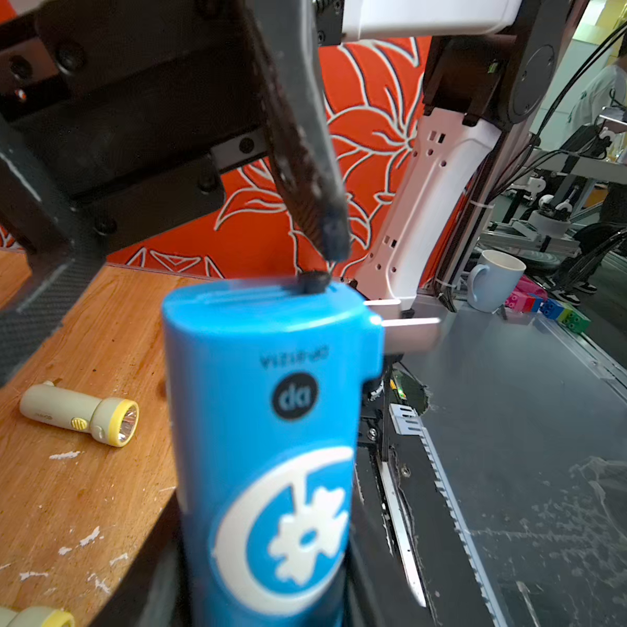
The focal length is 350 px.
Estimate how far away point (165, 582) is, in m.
0.06
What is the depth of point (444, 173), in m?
0.35
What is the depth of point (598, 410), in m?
0.54
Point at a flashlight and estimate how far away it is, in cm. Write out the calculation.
Pixel: (55, 406)
Edge pixels: (22, 398), (136, 426)
Apparent size = √((136 - 22)² + (426 - 398)²) = 117 px
True size ≈ 12.4 cm
Distance from the camera = focal length · true size / apparent size = 350 · 12.4 / 117 = 37.1 cm
